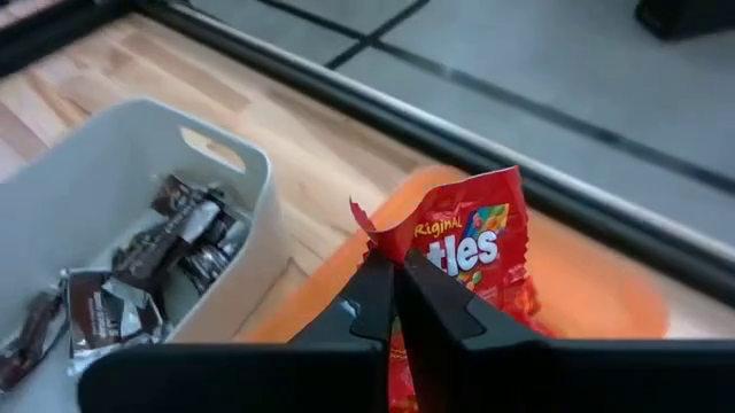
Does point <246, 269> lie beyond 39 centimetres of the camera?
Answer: no
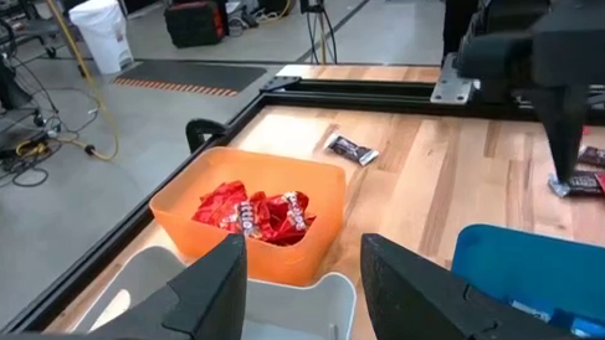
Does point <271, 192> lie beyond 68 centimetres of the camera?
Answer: no
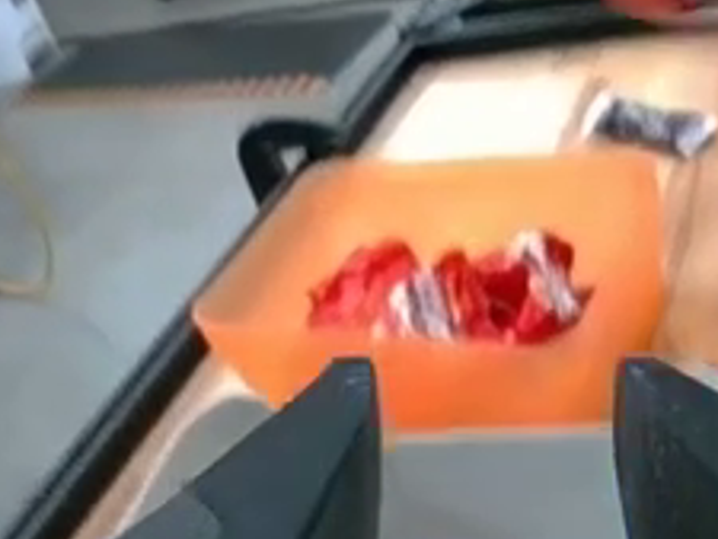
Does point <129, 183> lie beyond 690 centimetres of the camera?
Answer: no
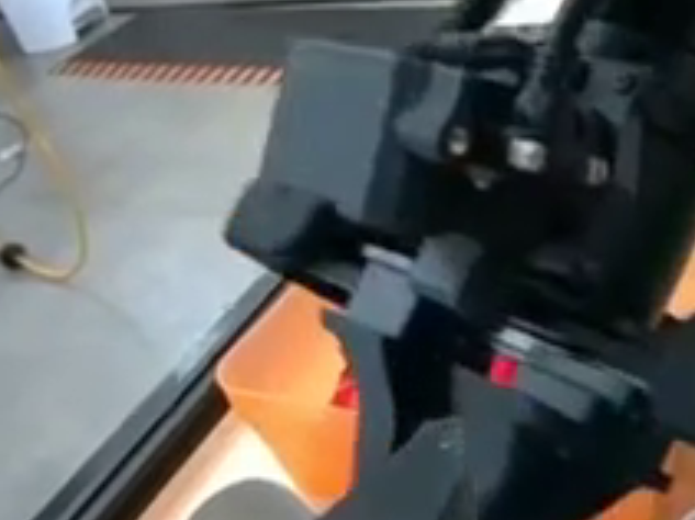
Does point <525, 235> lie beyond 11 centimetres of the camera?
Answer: yes
